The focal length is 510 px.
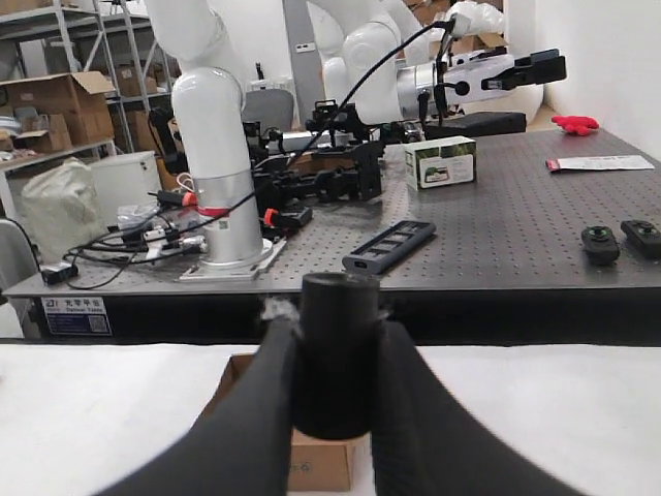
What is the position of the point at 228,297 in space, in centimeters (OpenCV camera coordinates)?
(-15.9, 10.9, 74.5)

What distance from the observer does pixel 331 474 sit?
0.44 meters

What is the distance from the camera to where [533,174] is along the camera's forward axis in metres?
1.19

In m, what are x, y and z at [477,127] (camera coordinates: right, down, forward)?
(0.531, -0.360, 1.874)

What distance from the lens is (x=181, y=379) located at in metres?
0.64

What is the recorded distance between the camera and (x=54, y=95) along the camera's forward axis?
3412 millimetres

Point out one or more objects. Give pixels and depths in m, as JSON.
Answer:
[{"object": "box", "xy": [311, 460], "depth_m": 0.433}]

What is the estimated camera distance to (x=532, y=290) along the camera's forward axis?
0.64 metres

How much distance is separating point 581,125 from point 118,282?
142.6cm

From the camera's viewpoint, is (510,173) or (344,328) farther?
(510,173)

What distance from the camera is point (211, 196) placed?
792 millimetres

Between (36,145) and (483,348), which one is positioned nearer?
(483,348)

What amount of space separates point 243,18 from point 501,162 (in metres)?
5.56

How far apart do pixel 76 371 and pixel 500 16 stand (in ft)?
8.91

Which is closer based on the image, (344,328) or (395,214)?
(344,328)

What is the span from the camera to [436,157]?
1144 millimetres

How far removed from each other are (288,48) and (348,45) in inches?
223.65

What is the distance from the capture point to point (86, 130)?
3.53 metres
